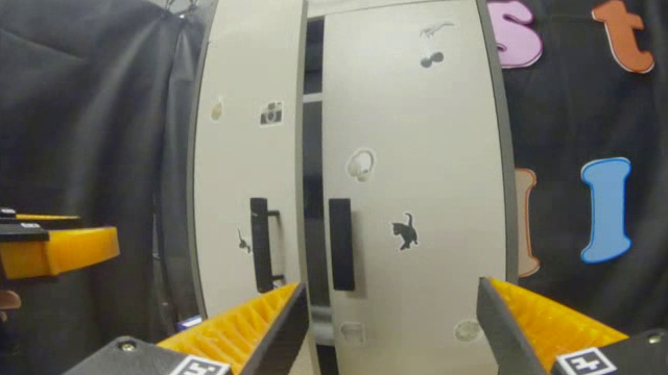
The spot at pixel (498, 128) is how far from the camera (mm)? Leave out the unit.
396

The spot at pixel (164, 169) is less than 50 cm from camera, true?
no

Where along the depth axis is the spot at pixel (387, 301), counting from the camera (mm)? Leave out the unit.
418

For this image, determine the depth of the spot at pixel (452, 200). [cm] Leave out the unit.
40.6

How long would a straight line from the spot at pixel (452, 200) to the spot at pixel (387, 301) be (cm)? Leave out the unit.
17.4

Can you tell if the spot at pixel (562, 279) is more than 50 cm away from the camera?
yes

